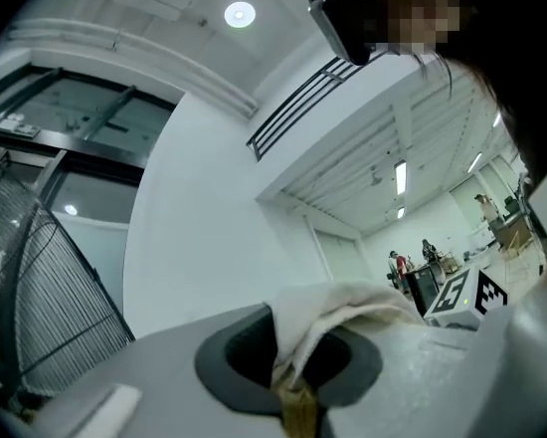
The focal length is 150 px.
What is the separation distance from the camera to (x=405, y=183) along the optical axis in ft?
7.035

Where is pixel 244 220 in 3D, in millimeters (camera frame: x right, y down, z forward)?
(-297, 14, 1505)

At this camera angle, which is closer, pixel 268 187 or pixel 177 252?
pixel 177 252

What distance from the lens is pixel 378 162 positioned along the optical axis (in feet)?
6.750

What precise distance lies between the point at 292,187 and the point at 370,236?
4.636 m

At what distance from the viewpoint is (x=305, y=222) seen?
8.310 feet

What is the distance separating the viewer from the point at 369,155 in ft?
6.206

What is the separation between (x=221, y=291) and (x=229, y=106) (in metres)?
3.385

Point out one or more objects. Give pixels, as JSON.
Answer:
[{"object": "cloth", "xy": [335, 309]}]

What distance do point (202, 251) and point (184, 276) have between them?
226 mm

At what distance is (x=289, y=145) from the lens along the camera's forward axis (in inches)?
60.79

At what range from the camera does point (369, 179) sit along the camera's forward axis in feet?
7.968

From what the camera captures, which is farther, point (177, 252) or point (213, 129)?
point (213, 129)

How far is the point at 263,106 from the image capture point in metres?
2.781

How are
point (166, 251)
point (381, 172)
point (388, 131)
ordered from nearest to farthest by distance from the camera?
1. point (166, 251)
2. point (388, 131)
3. point (381, 172)

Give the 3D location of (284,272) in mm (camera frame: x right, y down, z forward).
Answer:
(118, 560, 1508)

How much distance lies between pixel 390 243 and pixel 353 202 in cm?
304.0

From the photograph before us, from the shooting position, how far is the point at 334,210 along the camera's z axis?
3.216 metres
